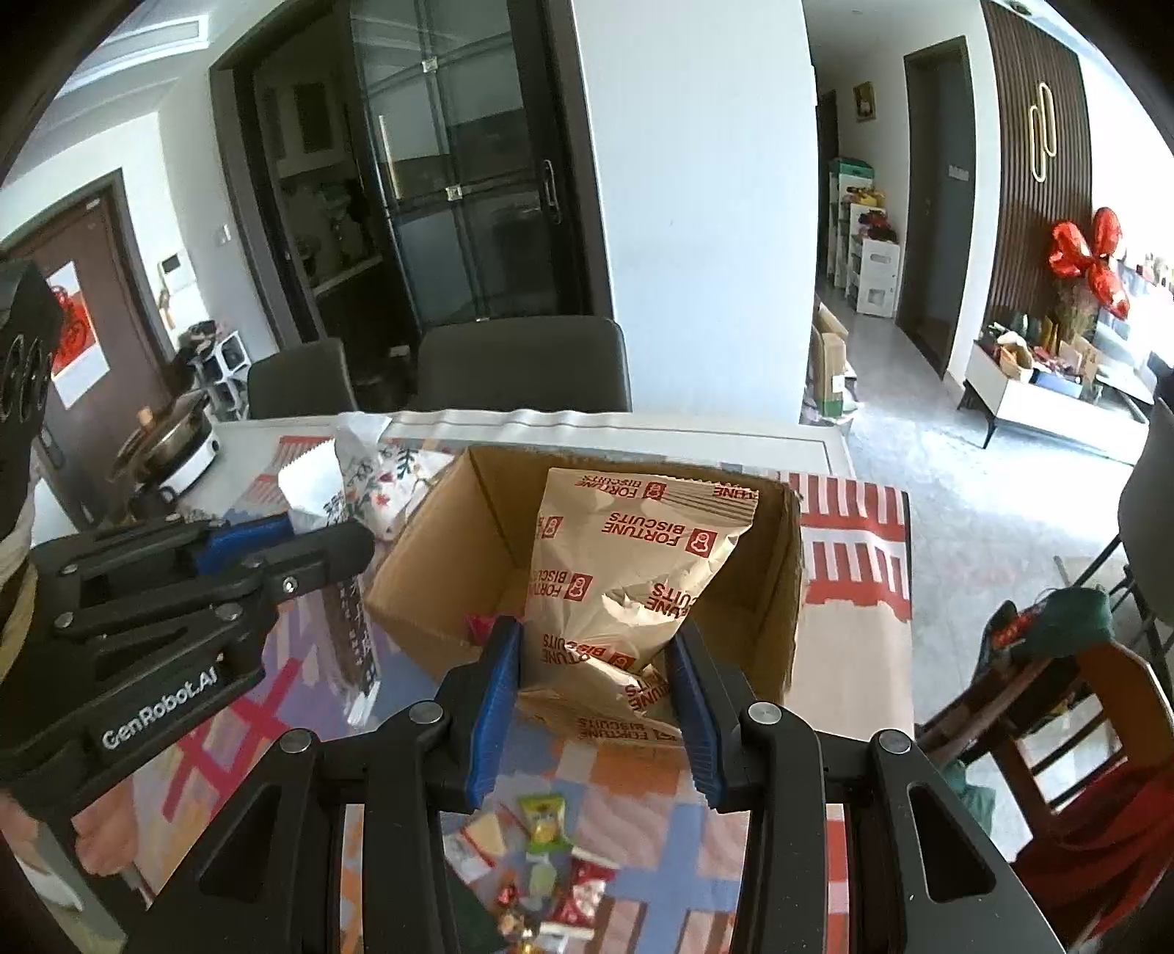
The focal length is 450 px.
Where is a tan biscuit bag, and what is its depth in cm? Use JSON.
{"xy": [625, 548], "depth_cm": 10.8}
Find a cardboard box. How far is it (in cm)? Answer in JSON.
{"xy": [458, 561], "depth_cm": 33.3}
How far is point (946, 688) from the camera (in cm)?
90.3
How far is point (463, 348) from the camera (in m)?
0.698
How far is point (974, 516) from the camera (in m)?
1.284
